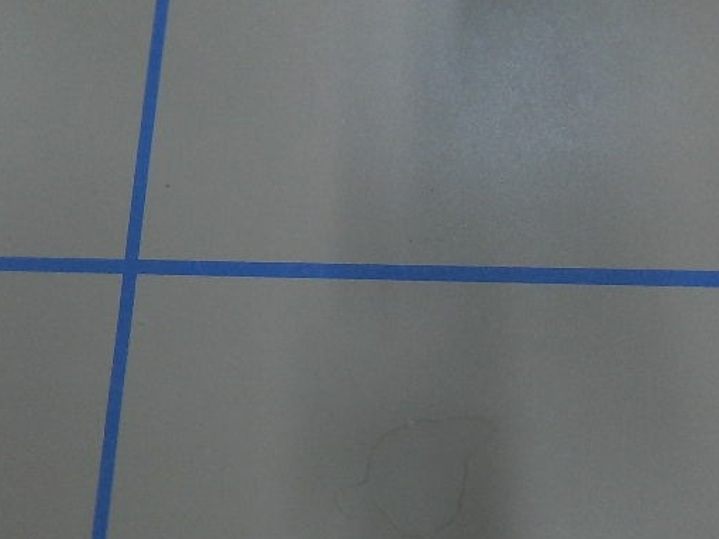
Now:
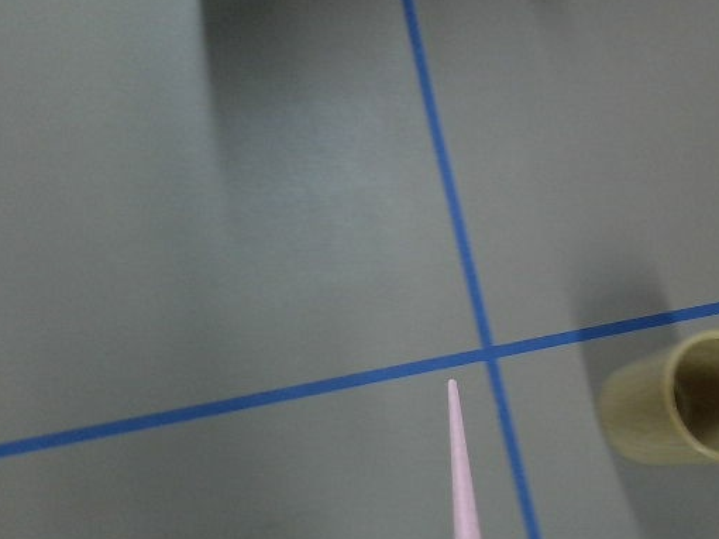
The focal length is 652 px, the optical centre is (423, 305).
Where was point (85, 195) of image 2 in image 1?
[299, 2]
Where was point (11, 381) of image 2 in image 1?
[191, 197]
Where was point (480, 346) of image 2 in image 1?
out of view
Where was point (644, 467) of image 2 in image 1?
out of view
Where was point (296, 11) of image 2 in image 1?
out of view
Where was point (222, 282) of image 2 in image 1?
[431, 128]
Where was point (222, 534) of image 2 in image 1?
[377, 417]
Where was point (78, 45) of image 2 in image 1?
out of view
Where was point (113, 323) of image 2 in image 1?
[304, 154]
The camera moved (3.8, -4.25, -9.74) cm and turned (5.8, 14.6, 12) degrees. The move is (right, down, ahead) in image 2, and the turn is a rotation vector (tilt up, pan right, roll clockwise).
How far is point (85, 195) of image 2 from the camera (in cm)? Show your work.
In image 1: (299, 2)
Lens distortion: small
Without the rotation = (299, 2) rotated by (-5.8, -14.6, -12) degrees = (65, 105)
Shift in y = 105 - 195 = -90 px
Pixels from centre = 105 - 305 = -200 px
Depth = (focal length · move down - pixels from centre · move ahead) / shift = (652 · (-4.25) - (-200) · (-9.74)) / (-90) = (-2771 - 1948) / (-90) = -4719 / (-90) = 52.4 cm
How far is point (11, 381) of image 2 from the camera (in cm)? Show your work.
In image 1: (191, 197)
Lens distortion: small
Without the rotation = (191, 197) rotated by (-5.8, -14.6, -12) degrees = (-29, 329)
Shift in y = 329 - 381 = -52 px
Pixels from centre = 329 - 305 = 24 px
Depth = (focal length · move down - pixels from centre · move ahead) / shift = (652 · (-4.25) - 24 · (-9.74)) / (-52) = (-2771 - (-233.76)) / (-52) = -2537.24 / (-52) = 48.8 cm
